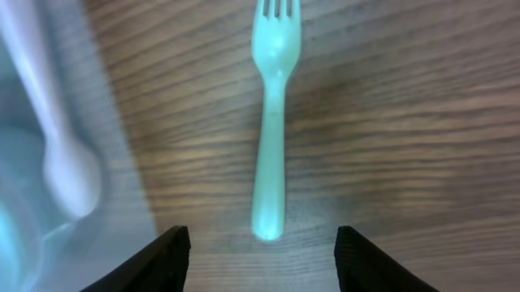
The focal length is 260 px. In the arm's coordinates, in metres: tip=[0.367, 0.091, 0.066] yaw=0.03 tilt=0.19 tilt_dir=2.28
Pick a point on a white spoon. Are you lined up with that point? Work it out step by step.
White spoon: at (71, 165)
Where the gripper would land: (272, 167)
Error right in the picture: about -0.148 m
Error up in the picture: about -0.008 m
Picture right, in the arm's axes = (cos(yaw), sin(yaw)) = (cos(0.03), sin(0.03)) = (1.000, 0.030)
Picture up, in the arm's axes = (-sin(yaw), cos(yaw)) = (-0.030, 1.000)
Move = error right * picture right + error up * picture up = -0.148 * (1.000, 0.030) + (-0.008) * (-0.030, 1.000) = (-0.148, -0.012) m
Target = tip + move = (0.367, 0.091) + (-0.148, -0.012) = (0.219, 0.079) m
Length of the move = sqrt((-0.148)^2 + (-0.012)^2) = 0.148 m
Lined up (within 0.02 m)? 0.148 >= 0.02, so no
